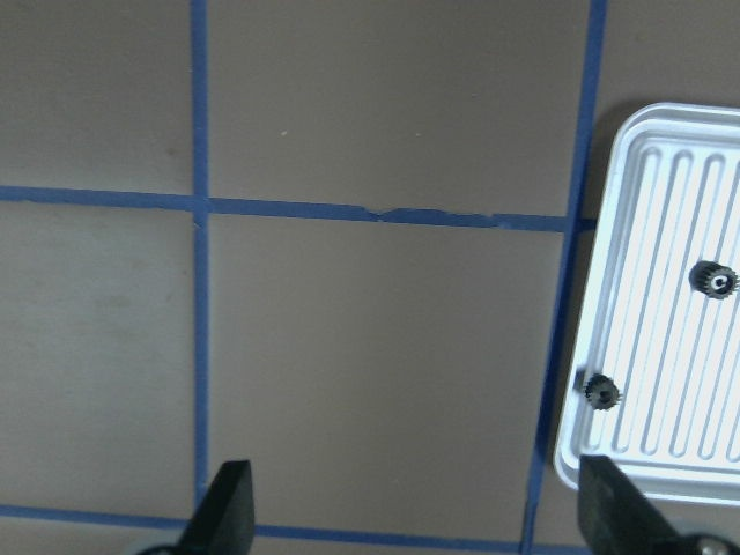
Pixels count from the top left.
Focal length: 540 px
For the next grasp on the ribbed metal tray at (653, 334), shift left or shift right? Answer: right
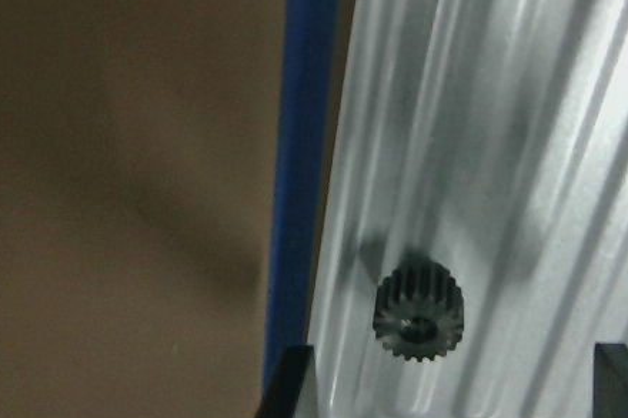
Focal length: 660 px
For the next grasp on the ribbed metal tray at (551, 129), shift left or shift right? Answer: right
